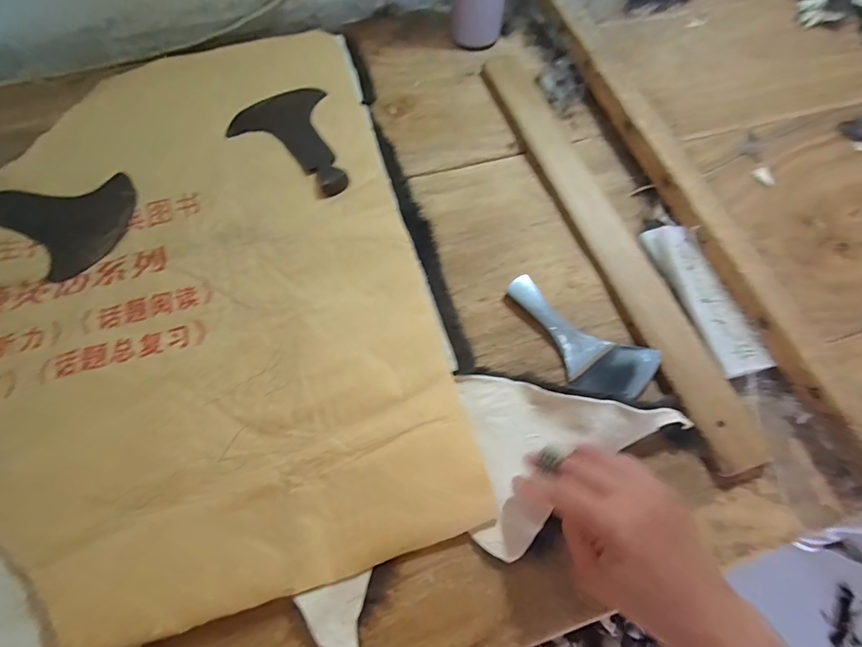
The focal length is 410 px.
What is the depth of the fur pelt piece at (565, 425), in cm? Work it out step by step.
Edge pixels: (470, 425), (693, 425)
Actual size: about 17.0 cm
Size in pixels = 693 - 470 = 223 px
Depth = focal length * actual size / size in pixels = 410 * 17.0 / 223 = 31.3 cm
